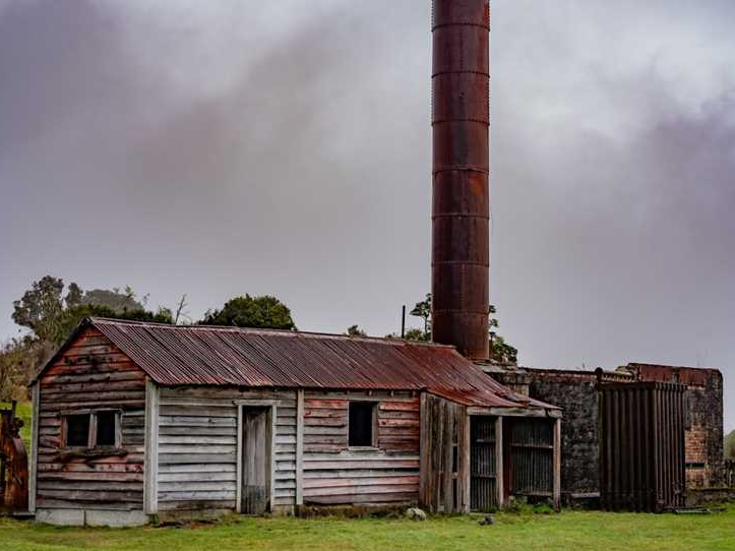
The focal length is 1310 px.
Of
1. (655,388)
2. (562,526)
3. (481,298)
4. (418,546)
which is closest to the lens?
(418,546)

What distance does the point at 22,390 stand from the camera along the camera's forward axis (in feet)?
174

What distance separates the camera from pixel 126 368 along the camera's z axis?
26149mm

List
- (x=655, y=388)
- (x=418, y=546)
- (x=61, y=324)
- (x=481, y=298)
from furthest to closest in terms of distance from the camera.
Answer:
(x=61, y=324) > (x=481, y=298) > (x=655, y=388) > (x=418, y=546)

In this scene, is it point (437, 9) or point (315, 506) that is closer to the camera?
point (315, 506)

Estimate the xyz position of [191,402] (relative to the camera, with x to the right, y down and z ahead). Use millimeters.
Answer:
(-3454, 2486, 25865)

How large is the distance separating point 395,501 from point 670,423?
24.5 ft

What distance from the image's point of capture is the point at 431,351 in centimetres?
3420

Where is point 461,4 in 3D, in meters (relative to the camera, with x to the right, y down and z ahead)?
(2.80, -8.11, 39.31)

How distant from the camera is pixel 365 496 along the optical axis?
2860 cm

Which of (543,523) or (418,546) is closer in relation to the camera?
(418,546)

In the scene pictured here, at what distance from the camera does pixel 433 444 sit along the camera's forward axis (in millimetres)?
29466

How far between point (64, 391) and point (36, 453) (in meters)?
1.55

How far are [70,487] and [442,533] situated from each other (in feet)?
26.0

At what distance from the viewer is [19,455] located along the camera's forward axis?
2792cm

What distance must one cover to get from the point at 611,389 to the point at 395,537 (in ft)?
35.6

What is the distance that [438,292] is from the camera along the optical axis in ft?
126

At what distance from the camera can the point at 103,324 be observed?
27128 mm

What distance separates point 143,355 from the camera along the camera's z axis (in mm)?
26364

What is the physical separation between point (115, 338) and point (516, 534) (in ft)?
29.3

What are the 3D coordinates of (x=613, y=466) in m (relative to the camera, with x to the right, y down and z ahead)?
(6.05, 4.69, 32.23)

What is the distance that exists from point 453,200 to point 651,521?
12.9 metres

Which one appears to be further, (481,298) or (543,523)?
(481,298)
